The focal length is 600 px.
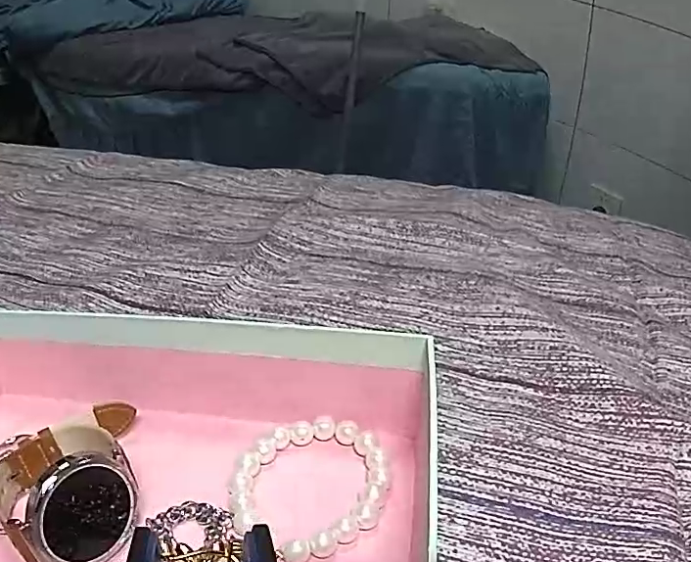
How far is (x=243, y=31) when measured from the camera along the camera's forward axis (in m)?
1.07

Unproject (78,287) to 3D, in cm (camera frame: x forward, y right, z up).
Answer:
(32.9, -15.5, -0.1)

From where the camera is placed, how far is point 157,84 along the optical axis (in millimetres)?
1156

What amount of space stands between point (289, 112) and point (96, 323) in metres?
0.77

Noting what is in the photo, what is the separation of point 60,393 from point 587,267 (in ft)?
1.06

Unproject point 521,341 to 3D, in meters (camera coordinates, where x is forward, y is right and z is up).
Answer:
(0.290, 0.088, -0.027)

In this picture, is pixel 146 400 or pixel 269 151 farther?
pixel 269 151

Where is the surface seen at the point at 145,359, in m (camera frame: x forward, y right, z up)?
(0.230, -0.080, -0.031)

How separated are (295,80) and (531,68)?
1.732ft

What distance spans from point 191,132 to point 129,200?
69.0cm

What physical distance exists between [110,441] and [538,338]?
8.11 inches

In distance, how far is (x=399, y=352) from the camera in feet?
0.71

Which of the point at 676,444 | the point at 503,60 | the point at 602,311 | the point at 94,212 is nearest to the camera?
the point at 676,444

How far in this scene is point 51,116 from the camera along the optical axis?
1524mm

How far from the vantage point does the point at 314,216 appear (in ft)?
1.35

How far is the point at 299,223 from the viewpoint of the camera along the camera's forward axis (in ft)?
1.31

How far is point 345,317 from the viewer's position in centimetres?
31.2

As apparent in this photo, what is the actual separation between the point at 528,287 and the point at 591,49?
1.13 m

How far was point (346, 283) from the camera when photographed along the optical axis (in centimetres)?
34.1

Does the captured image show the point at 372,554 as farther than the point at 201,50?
No

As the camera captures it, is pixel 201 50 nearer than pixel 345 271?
No

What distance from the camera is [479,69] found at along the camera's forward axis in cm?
98.5

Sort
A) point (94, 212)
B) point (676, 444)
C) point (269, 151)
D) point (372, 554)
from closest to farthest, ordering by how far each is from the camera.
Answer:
point (372, 554) < point (676, 444) < point (94, 212) < point (269, 151)
